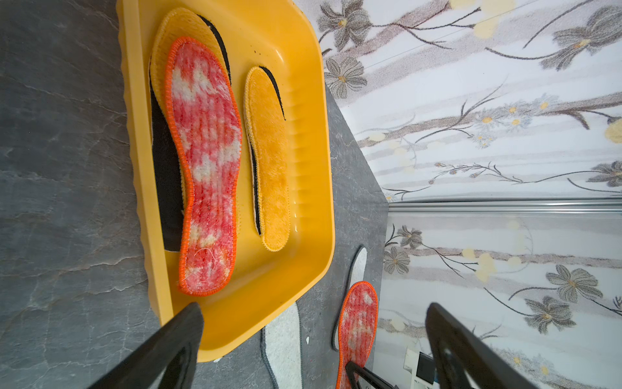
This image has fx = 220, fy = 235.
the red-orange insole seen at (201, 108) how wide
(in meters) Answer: 0.05 meters.
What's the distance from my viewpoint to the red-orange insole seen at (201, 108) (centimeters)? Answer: 21 centimeters.
